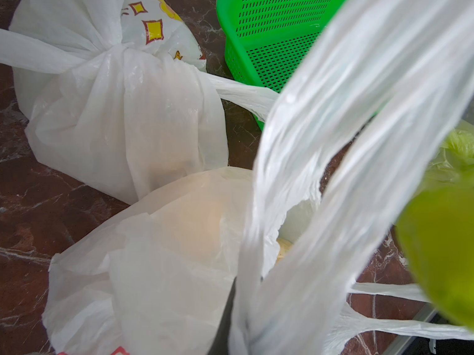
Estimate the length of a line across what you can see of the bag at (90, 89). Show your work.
True size ≈ 19.2 cm
Edges: (35, 154), (165, 3)
Size in the image = sqrt((165 - 35)^2 + (154 - 3)^2) = 199 px
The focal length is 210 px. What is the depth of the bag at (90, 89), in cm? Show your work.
Distance from the camera = focal length * true size / size in the image = 210 * 19.2 / 199 = 20.3 cm
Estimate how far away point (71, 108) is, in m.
0.182
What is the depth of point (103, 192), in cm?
24.8
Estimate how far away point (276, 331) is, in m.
0.064
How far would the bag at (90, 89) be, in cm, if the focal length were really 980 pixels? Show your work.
Distance from the camera = focal length * true size / size in the image = 980 * 19.2 / 199 = 94.6 cm
